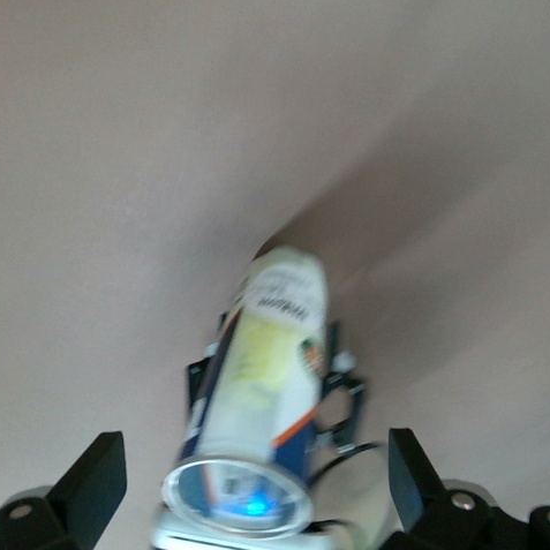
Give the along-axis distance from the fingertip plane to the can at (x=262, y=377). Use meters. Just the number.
0.091

